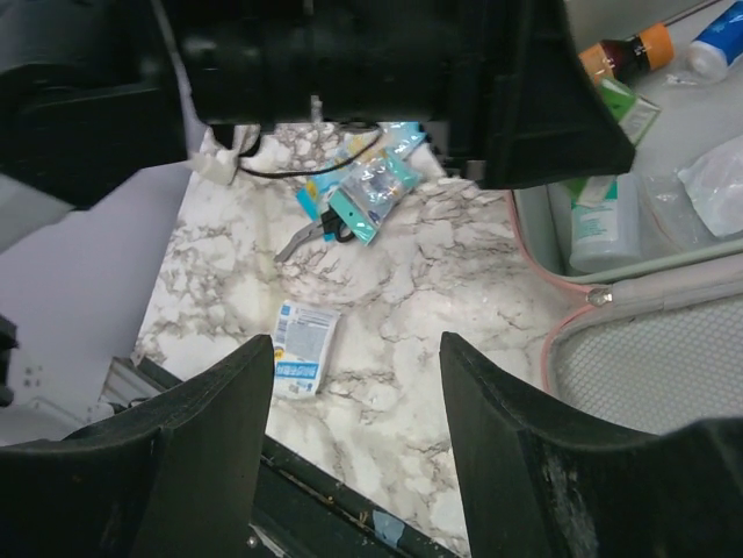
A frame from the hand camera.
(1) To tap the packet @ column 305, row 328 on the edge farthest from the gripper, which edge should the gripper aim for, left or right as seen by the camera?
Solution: Left.
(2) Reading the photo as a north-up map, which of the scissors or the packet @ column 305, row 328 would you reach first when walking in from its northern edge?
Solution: The scissors.
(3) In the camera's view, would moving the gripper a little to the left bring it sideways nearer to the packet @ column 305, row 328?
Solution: Yes.
